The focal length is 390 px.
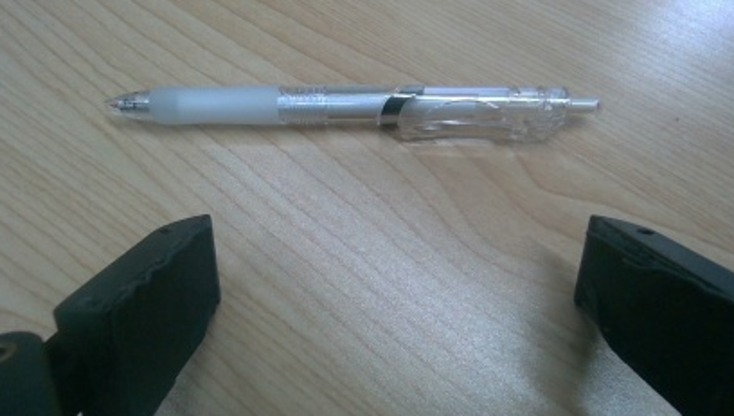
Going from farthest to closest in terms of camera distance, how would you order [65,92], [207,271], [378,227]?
[65,92] > [378,227] > [207,271]

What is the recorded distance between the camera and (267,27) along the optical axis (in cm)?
14.3

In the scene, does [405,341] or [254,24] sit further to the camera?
[254,24]

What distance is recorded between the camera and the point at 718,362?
5.9 centimetres

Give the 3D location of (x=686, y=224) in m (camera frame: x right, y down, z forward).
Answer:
(0.088, 0.004, 0.108)

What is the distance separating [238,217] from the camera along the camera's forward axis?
109 millimetres

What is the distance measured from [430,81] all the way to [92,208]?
0.110m

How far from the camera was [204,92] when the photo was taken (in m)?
0.116

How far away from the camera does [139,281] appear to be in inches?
2.35

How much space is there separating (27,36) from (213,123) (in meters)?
0.089

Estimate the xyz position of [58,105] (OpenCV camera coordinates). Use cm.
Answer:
(-10.1, -3.4, 12.6)

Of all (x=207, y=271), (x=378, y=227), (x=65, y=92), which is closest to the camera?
(x=207, y=271)

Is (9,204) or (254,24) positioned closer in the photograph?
(9,204)

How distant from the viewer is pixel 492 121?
11.7 centimetres

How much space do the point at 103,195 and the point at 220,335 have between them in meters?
0.056

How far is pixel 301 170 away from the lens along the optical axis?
0.379ft

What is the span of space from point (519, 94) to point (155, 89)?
0.361 feet

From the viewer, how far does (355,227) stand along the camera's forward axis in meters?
0.107

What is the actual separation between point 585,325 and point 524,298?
0.61 inches

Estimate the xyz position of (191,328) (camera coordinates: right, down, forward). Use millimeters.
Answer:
(-34, 23, 75)

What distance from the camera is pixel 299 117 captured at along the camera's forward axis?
0.116 metres

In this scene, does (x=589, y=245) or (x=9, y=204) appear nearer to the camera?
(x=589, y=245)

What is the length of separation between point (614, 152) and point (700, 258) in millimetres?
59
